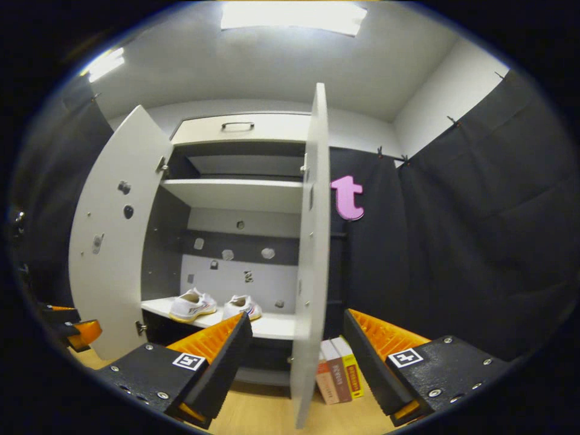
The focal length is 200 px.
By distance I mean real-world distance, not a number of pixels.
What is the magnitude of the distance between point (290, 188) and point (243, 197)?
7.43 inches

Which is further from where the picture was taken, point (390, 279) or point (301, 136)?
point (390, 279)

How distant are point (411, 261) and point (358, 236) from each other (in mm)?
331

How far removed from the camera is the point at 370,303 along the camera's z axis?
0.76 meters

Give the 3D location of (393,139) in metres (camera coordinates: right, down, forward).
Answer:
(1.105, -0.971, 1.715)

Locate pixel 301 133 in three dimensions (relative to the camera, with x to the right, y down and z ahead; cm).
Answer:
(3.4, -29.9, 55.0)

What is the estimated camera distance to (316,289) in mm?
176

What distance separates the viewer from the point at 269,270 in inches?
26.83

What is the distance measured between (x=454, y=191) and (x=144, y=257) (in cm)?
122.6

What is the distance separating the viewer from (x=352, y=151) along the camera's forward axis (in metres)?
1.09

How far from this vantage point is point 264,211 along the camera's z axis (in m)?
0.75

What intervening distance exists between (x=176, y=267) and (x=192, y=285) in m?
0.10

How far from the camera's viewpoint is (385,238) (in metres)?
0.87

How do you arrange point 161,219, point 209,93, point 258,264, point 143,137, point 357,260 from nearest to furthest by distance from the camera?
point 143,137
point 161,219
point 258,264
point 357,260
point 209,93

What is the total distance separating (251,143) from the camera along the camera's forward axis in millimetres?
562

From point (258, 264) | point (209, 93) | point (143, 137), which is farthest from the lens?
point (209, 93)

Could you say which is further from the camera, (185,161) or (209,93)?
(209,93)

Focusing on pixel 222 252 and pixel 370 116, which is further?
pixel 370 116

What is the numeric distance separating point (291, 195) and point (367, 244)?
526 mm

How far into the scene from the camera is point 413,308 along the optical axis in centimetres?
70.4

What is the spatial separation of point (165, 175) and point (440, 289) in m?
1.19

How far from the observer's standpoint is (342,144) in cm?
165.6

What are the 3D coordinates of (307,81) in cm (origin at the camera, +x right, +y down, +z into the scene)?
(16.2, -156.9, 148.5)
